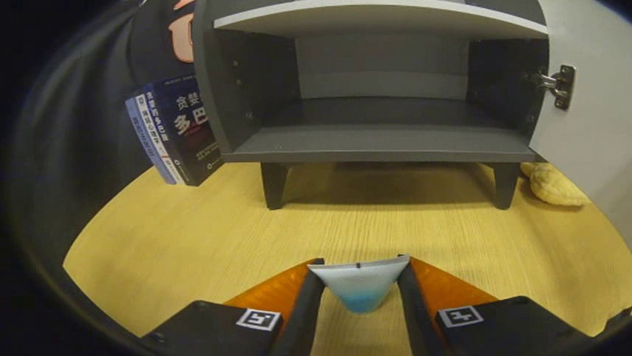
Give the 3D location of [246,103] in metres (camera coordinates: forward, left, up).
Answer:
(0.332, 0.105, 0.123)

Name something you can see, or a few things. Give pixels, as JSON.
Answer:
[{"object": "open cabinet", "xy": [381, 143]}, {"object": "small pale cup", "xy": [360, 280]}]

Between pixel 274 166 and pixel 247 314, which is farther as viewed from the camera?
pixel 274 166

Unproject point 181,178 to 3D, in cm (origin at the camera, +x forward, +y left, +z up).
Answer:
(44.7, 28.1, 0.1)

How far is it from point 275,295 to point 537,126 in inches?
14.00

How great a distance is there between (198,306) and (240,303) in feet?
0.075

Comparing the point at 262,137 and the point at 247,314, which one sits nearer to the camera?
the point at 247,314

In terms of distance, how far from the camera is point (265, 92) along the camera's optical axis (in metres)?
0.384

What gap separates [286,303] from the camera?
0.102 m

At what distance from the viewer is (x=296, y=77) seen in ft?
1.636

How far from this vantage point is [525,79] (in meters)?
0.233

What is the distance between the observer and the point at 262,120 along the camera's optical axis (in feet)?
1.240

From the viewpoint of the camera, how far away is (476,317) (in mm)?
61

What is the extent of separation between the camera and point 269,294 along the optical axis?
110 mm

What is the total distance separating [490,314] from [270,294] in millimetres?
102

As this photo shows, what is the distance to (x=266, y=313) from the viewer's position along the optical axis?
8.3 cm
